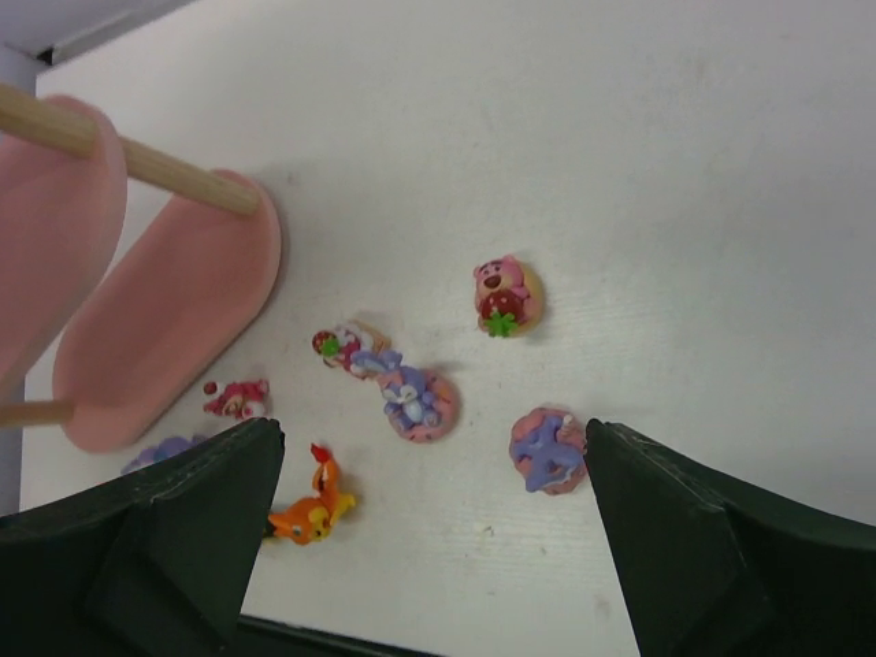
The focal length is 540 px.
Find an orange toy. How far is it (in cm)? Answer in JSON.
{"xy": [312, 509], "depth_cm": 45.1}
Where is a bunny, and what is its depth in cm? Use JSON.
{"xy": [415, 400], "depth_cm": 44.1}
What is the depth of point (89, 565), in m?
0.07
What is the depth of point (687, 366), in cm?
38.0
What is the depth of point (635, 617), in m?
0.11
